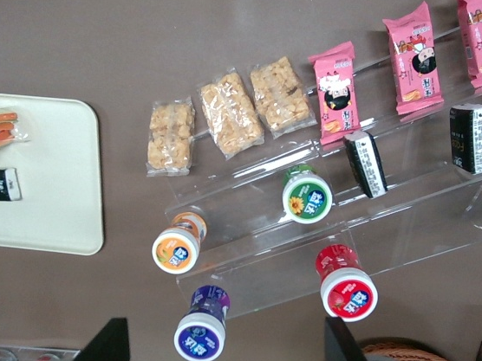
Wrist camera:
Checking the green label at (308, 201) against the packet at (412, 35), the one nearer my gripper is the green label.
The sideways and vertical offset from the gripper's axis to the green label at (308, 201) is 7.3 cm to the right and 3.0 cm up.
